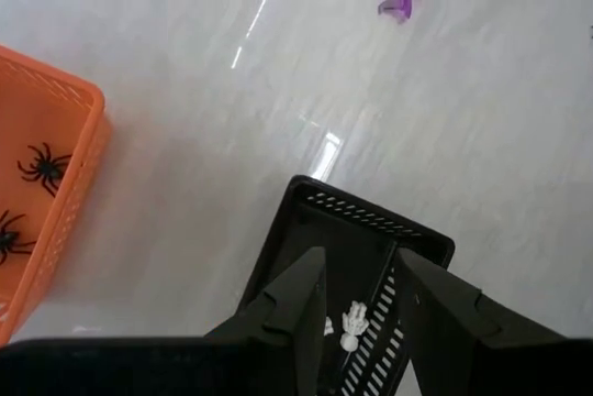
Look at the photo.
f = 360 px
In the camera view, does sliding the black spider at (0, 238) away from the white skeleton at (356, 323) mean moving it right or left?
Left.
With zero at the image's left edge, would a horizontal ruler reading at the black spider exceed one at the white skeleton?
No.
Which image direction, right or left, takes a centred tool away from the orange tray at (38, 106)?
Right.
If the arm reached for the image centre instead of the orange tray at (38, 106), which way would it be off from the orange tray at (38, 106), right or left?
Right.
